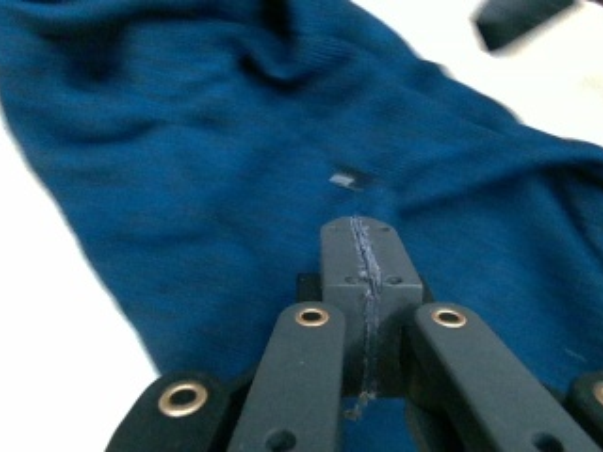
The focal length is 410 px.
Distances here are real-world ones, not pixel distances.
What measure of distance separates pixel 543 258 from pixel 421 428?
13.7cm

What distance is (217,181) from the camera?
0.18 m

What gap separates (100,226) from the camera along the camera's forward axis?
168 mm

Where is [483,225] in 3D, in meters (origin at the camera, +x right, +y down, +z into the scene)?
(0.082, 0.000, 0.182)

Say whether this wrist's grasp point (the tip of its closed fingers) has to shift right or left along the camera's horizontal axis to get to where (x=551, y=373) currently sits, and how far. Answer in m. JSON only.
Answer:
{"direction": "right", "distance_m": 0.081}

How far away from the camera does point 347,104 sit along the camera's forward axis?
0.21 metres

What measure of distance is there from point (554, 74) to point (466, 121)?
0.09m

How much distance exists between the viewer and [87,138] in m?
0.18

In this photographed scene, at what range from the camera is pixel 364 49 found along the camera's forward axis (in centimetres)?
21.4

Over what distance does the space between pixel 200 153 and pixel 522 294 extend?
0.15 m

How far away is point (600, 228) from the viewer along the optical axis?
17.7 centimetres

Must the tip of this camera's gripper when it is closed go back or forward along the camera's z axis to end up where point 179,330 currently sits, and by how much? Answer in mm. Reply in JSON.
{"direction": "forward", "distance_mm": 28}

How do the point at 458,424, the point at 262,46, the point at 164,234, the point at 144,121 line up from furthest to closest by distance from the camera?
the point at 262,46, the point at 144,121, the point at 164,234, the point at 458,424

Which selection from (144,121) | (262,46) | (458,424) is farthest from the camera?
(262,46)

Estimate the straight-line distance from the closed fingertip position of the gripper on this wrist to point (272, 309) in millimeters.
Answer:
50

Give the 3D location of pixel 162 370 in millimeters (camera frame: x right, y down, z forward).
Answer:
(-45, 47, 134)

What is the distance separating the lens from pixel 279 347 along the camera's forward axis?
0.206 ft

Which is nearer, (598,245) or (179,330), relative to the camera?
(179,330)

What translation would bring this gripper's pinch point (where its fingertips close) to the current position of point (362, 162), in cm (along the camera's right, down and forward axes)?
(1.5, -3.7, 7.9)

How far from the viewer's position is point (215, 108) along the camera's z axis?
0.645 ft

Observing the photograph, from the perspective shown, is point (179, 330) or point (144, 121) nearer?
point (179, 330)

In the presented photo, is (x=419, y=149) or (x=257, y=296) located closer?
(x=257, y=296)

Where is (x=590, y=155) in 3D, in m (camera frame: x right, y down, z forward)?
(0.131, -0.032, 0.179)

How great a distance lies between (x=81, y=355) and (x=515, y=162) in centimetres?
19.5

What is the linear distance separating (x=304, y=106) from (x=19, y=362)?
16.0 cm

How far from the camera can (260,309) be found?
5.88 inches

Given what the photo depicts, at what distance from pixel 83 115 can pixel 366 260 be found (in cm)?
16.1
